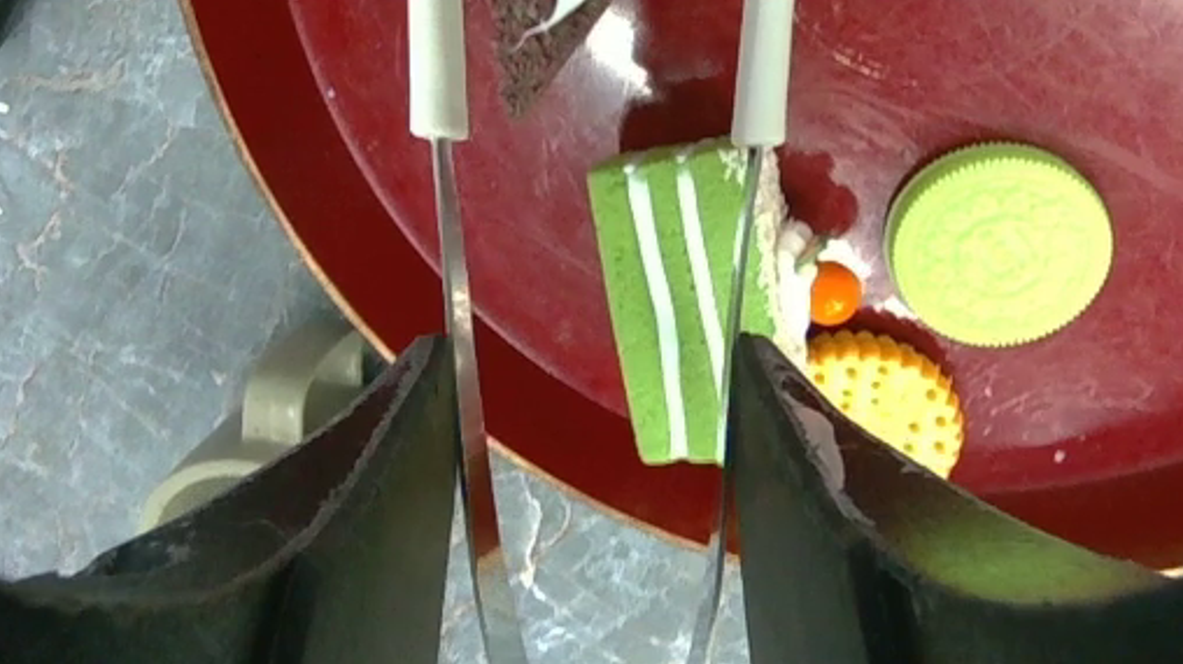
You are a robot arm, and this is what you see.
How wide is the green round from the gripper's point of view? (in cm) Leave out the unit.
4.5

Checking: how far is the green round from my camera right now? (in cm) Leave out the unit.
20.7

